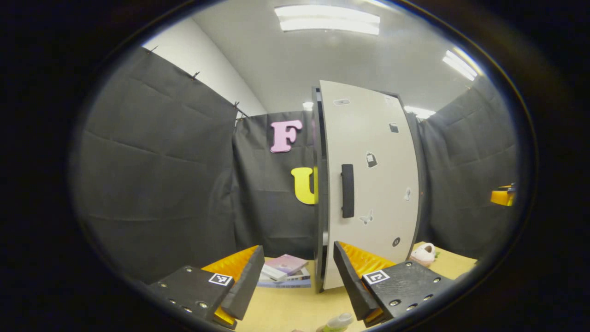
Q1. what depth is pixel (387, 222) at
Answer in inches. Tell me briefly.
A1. About 15.5 inches from the camera.

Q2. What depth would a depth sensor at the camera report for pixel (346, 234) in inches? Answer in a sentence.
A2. I'd say 15.7 inches.

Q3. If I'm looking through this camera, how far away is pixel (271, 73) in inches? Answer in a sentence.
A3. The depth is 85.4 inches.

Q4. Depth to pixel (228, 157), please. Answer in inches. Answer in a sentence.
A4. The camera is 47.1 inches from pixel (228, 157).

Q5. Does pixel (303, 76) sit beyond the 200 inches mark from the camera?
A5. no

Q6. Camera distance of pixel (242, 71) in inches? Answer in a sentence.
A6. The camera is 80.9 inches from pixel (242, 71).

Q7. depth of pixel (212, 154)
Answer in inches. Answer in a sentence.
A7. It's roughly 39.5 inches from the lens.

